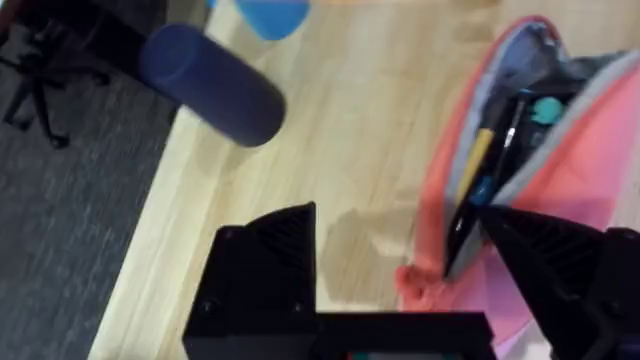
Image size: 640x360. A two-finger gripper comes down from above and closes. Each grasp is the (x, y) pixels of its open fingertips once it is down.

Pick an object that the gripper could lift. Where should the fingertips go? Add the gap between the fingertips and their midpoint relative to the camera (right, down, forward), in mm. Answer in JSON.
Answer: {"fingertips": [[171, 116], [228, 33]], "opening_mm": 82, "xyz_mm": [-96, -89, 298]}

